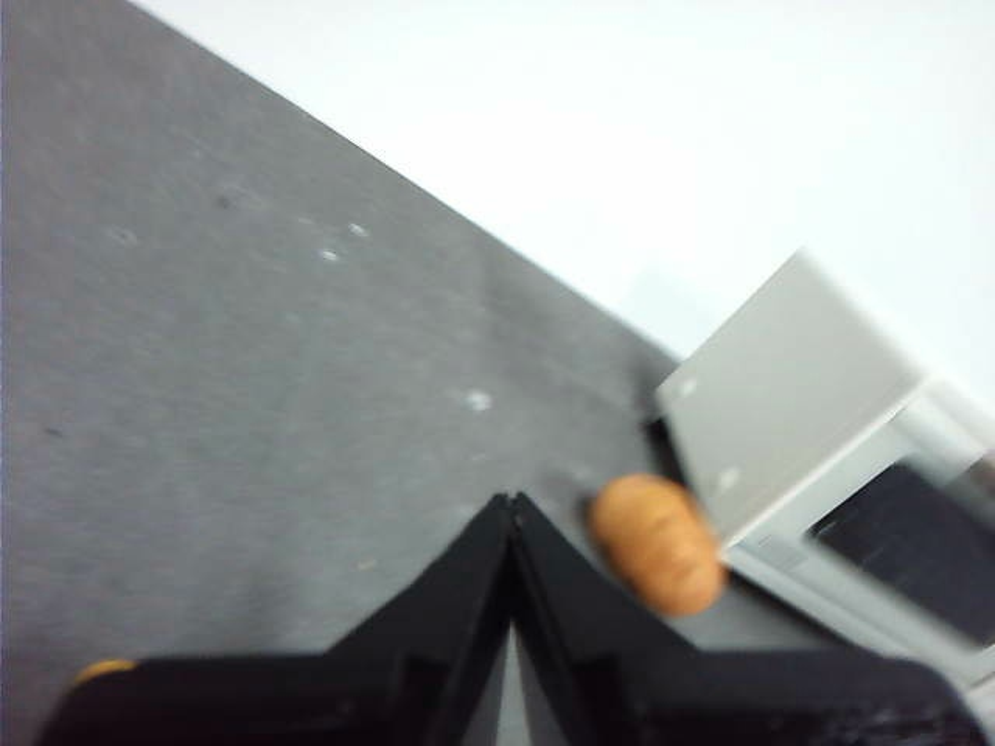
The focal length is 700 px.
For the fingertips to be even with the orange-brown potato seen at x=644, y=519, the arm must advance 0.258m.
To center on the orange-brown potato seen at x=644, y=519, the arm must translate right.
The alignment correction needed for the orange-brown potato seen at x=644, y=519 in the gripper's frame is 0.079m to the right and 0.158m down.
